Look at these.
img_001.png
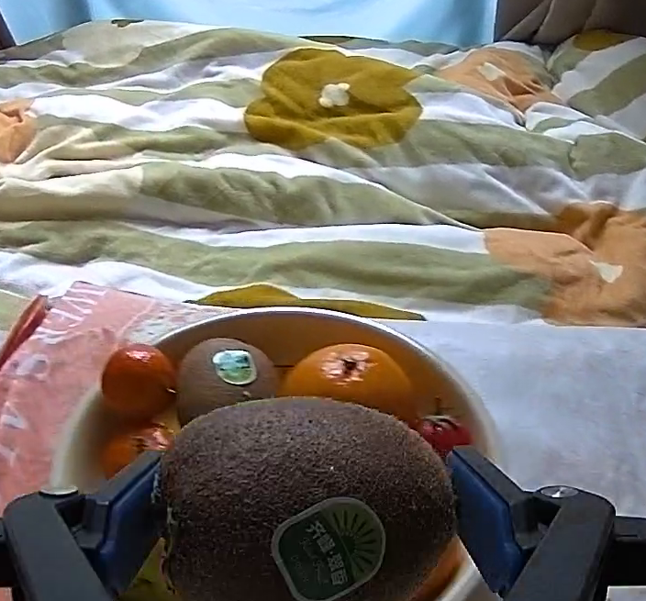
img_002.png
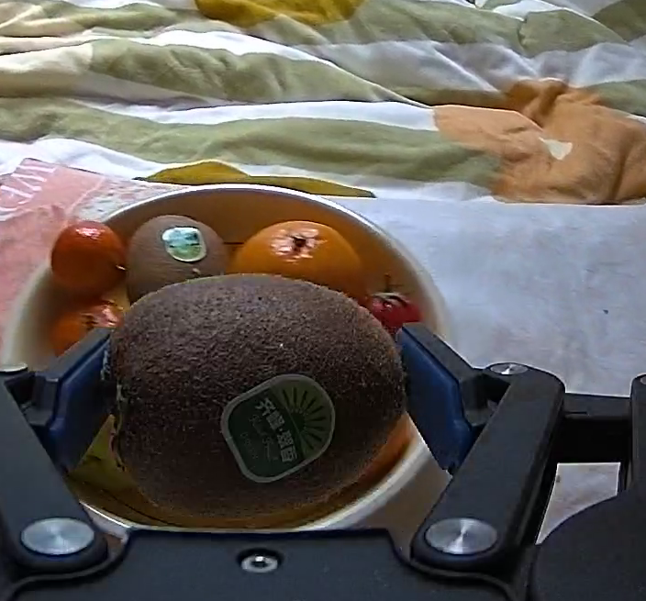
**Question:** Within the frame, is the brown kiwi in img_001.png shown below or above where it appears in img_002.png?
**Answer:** below

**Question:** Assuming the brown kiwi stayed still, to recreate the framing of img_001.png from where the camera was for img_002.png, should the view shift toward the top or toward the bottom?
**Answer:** toward the top

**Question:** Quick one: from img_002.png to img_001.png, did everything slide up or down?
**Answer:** down

